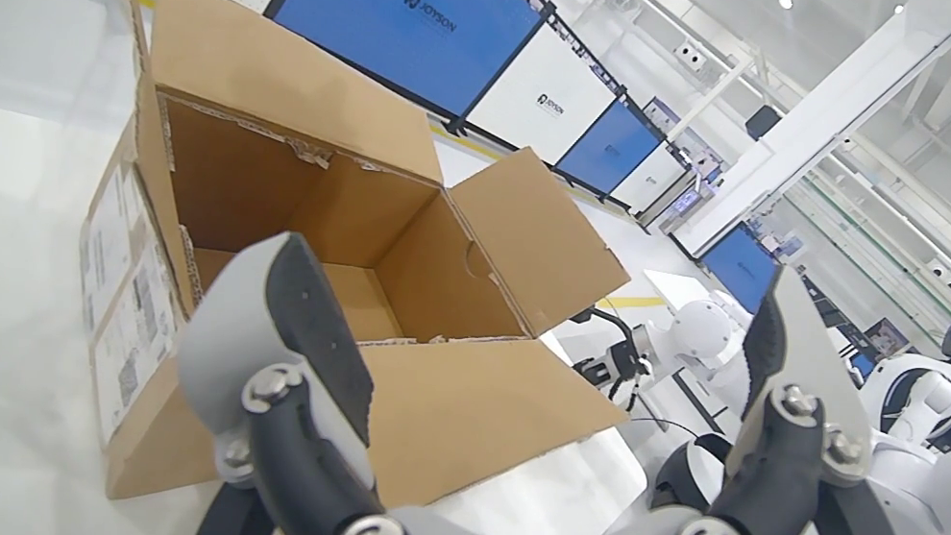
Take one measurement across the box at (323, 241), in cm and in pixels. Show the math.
Real size ≈ 46.9 cm
Edge pixels: (83, 234), (609, 251)
Size in pixels = sqrt((609 - 83)^2 + (251 - 234)^2) = 526 px
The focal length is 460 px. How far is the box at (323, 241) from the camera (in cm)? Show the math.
Distance = focal length * real size / size in pixels = 460 * 46.9 / 526 = 41.0 cm
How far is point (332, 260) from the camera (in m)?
0.561
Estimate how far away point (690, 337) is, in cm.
61.1
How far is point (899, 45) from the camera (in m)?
4.509
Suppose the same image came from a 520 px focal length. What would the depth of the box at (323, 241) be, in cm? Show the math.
Distance = focal length * real size / size in pixels = 520 * 46.9 / 526 = 46.4 cm
